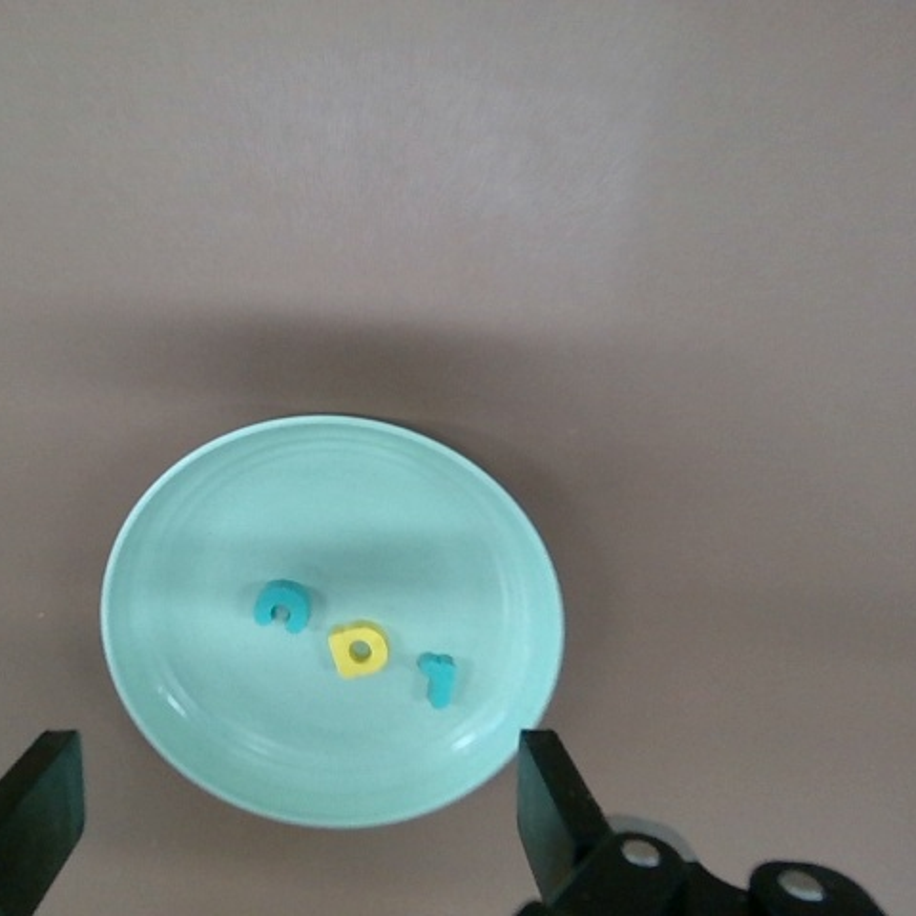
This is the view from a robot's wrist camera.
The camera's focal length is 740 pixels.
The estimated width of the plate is 19.7 cm.
